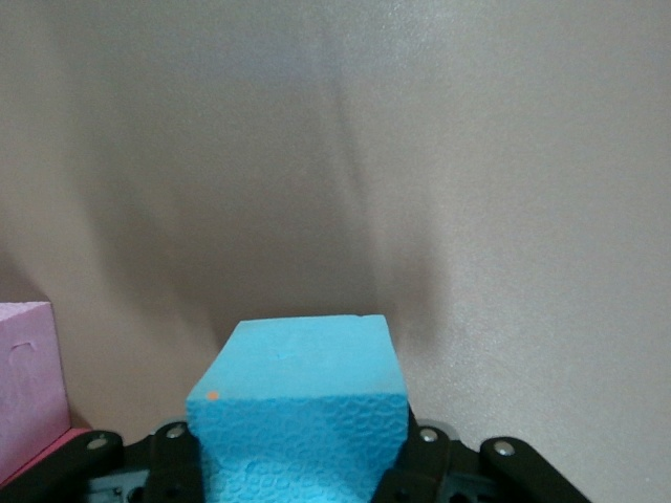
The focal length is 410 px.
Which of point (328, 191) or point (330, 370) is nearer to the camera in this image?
point (330, 370)

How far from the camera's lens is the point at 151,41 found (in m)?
0.159

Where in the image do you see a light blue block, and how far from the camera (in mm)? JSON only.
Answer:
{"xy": [299, 419], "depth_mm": 103}

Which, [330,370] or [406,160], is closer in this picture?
[330,370]

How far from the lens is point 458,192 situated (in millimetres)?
158

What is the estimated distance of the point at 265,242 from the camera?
0.168m

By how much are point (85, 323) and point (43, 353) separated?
0.022m

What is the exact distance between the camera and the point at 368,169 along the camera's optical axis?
15.9cm

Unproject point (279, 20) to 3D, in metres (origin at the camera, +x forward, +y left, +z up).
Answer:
(0.153, 0.023, 0.089)

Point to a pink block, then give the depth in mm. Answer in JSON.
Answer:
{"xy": [26, 383], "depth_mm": 172}

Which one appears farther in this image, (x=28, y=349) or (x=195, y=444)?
(x=28, y=349)

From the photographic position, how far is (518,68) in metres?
0.148

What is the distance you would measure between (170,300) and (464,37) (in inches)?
6.24

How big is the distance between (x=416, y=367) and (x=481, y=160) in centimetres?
8.8

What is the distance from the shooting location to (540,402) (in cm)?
16.9

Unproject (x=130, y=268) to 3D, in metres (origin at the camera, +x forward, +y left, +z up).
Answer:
(0.176, 0.091, -0.006)

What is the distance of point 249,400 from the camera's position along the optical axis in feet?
0.337

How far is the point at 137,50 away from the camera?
0.525 feet

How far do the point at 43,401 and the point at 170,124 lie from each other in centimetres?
13.6
